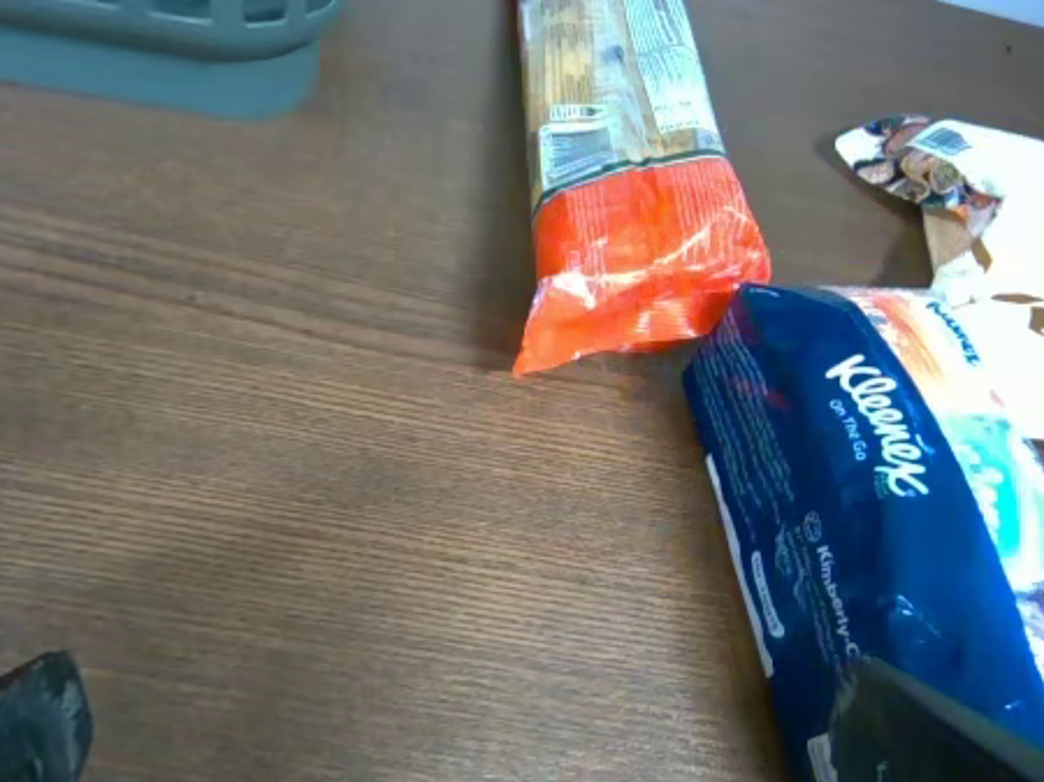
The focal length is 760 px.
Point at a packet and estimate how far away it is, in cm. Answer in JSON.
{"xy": [650, 244], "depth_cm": 23.5}
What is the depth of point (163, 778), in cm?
17.3
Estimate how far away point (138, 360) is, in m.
0.236
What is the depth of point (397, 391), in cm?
25.0
